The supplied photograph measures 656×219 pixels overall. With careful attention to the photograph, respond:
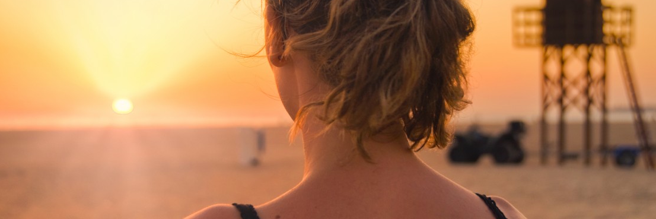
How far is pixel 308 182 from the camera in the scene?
3.73 feet

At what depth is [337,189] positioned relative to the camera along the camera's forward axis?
1127 mm

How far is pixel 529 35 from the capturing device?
20.3 m

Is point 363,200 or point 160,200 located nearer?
point 363,200

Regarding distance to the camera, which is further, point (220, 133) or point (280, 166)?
point (220, 133)

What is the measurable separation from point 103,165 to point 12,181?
4856 millimetres

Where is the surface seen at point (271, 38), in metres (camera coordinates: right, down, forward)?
(-0.10, -0.13, 1.23)

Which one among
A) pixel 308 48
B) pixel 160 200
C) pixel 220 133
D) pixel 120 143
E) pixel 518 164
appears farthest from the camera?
pixel 220 133

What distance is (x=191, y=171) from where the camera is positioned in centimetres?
1840

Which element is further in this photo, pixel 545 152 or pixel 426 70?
pixel 545 152

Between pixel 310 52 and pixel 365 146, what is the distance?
0.18 m

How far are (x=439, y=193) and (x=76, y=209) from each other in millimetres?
11975

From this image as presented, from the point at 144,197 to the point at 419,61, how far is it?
1299cm

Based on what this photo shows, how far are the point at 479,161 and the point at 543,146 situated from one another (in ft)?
6.63

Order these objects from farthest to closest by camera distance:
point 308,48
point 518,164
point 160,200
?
point 518,164
point 160,200
point 308,48

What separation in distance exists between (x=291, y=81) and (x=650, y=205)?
37.1 ft

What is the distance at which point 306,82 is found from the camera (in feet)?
3.89

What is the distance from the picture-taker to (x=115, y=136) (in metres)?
50.4

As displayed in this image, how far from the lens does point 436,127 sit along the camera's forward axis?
1.27 m

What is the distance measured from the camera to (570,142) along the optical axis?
3720 centimetres

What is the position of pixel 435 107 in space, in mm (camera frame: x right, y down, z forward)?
(195, -4, 1229)

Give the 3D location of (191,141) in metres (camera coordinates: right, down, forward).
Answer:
(-7.87, 1.84, 39.44)

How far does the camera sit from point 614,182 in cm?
1417
